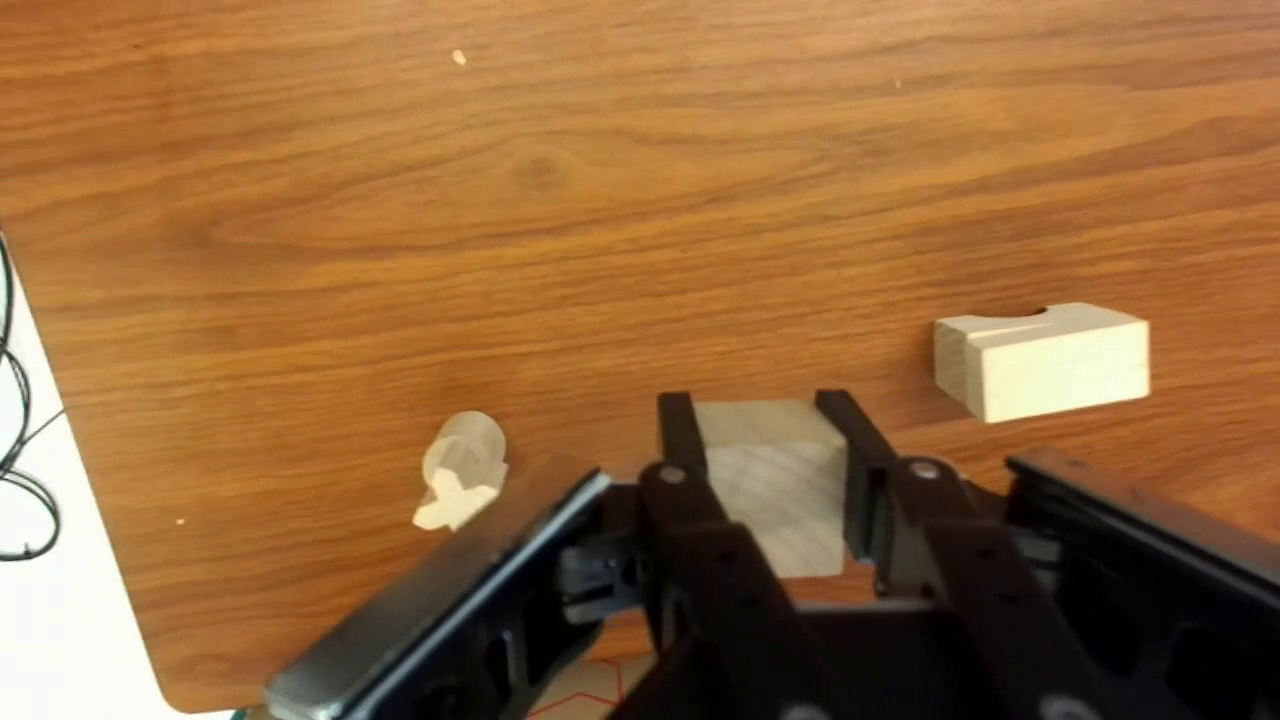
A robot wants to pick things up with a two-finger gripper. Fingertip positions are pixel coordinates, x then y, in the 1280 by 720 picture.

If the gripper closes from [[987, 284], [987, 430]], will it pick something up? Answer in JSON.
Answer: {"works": true}

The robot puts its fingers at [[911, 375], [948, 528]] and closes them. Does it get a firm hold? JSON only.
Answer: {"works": false, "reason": "slips"}

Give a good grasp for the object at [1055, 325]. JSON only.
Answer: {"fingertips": [[1017, 442], [1032, 260]]}

